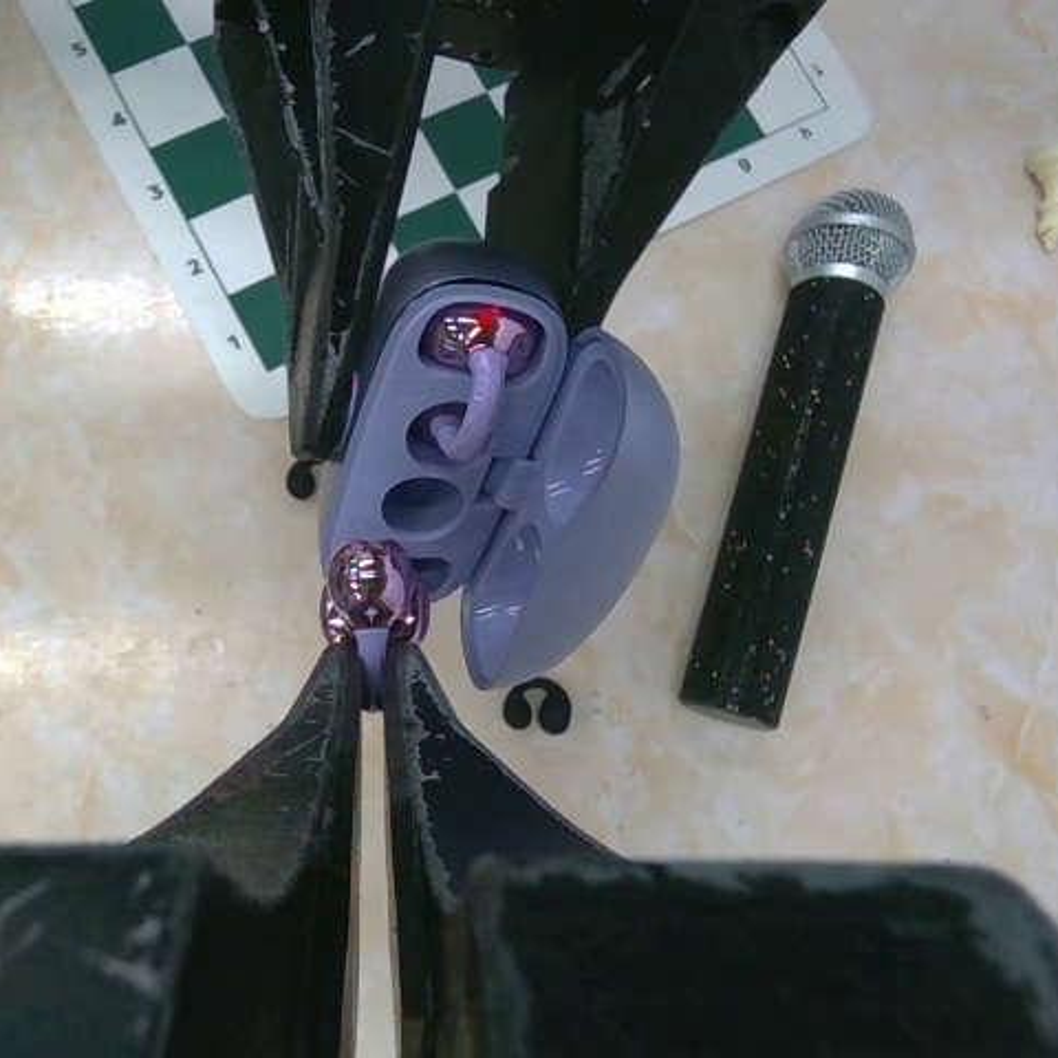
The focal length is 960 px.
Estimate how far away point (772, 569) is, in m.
0.37
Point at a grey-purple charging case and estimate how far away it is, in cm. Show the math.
Position in the image: (523, 527)
Edge pixels: (359, 368), (633, 576)
Span in pixels = sqrt((633 - 359)**2 + (576 - 368)**2) = 344 px
Actual span ~ 5.0 cm
Distance = focal length * actual span / span in pixels = 960 * 5.0 / 344 = 14.0 cm
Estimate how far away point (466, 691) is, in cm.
38.0
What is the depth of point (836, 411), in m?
0.38
